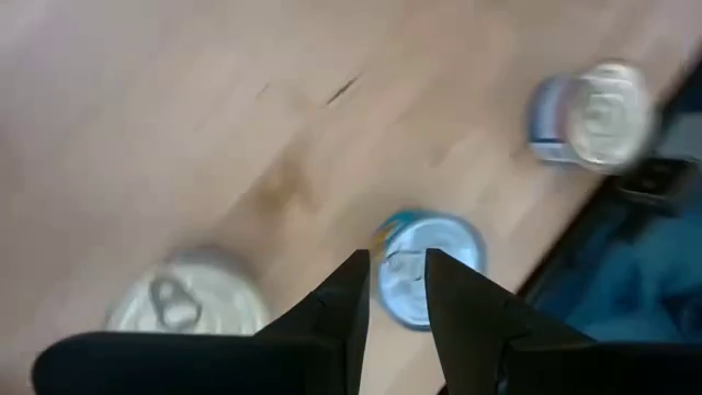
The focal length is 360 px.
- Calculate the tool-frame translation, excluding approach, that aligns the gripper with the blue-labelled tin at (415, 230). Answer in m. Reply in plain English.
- The gripper should go 0.031 metres right and 0.046 metres down.
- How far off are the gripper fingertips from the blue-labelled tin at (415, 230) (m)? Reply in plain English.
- It measures 0.137 metres.
